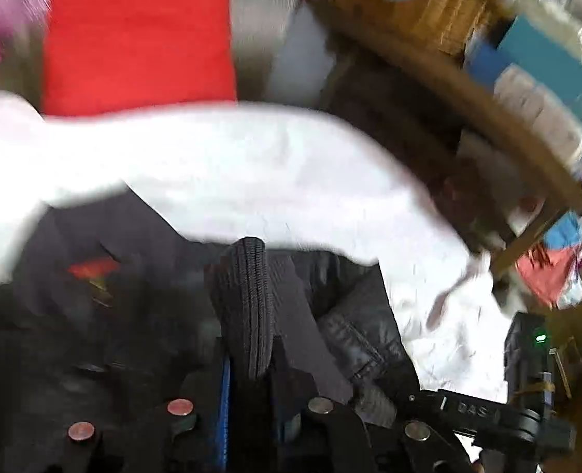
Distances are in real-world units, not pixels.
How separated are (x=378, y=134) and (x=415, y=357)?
0.766m

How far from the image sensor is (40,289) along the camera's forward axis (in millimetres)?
208

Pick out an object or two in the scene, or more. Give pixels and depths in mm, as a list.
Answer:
- white fleece blanket [193, 166]: 402 mm
- red cushion [138, 40]: 469 mm

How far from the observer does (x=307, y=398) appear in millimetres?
78

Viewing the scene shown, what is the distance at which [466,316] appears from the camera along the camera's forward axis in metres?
0.391

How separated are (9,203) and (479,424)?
1.621ft

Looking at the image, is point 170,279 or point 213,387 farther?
point 170,279

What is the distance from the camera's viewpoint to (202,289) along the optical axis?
0.267m

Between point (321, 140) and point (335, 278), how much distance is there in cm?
32.7

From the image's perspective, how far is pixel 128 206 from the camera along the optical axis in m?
0.293

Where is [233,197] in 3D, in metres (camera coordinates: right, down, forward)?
(-0.069, -0.048, 0.381)

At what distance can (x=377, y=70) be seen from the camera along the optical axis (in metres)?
0.863

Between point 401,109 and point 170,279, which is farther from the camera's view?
point 401,109

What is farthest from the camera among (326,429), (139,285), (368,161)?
(368,161)

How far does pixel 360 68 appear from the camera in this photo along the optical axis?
2.910 feet

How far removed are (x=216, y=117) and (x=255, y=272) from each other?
485 mm

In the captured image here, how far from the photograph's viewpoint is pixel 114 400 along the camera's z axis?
0.180 m

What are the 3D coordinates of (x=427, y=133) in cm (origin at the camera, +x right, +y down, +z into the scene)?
(38.2, -28.4, 78.8)
